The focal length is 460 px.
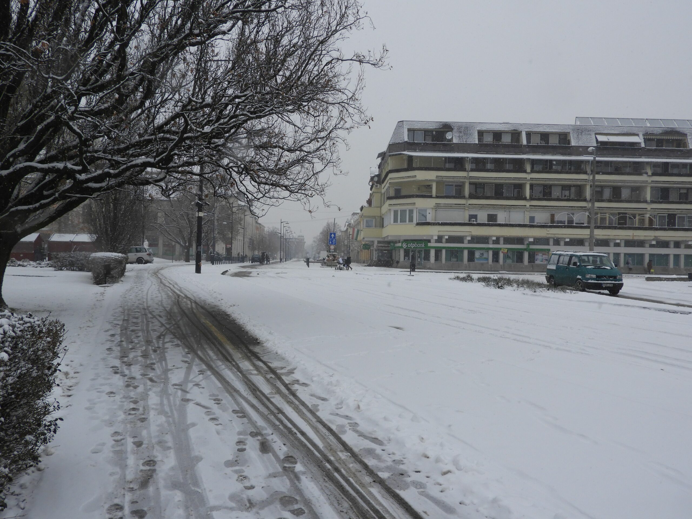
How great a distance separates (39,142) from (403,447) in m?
9.48

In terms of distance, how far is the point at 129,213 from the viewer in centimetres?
2909

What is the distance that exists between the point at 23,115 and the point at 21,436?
8.45 m

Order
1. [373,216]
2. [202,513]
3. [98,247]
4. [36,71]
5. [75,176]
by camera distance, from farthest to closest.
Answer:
1. [373,216]
2. [98,247]
3. [75,176]
4. [36,71]
5. [202,513]

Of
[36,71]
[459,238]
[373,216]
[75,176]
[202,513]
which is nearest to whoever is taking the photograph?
[202,513]

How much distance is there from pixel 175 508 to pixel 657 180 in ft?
226

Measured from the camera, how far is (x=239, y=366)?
679 cm

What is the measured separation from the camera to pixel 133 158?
33.3 ft

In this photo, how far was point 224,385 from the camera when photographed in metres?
5.84

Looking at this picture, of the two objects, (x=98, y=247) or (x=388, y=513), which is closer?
(x=388, y=513)

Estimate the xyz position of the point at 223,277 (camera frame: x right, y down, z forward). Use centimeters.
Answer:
(-690, 101, 2597)

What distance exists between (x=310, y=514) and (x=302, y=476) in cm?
50

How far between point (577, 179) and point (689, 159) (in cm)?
1454

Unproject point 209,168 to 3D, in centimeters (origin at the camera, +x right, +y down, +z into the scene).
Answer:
(-370, -248, 1255)

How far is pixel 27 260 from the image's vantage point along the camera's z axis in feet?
128

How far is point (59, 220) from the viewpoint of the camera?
3066 inches

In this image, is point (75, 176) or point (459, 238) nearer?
point (75, 176)

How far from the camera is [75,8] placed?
8273 mm

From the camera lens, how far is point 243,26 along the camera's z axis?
941 cm

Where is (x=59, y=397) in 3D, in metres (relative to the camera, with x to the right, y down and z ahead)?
(-3.16, 1.52, 5.09)

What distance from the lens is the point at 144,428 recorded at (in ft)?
14.3

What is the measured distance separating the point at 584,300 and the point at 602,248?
47.9 metres
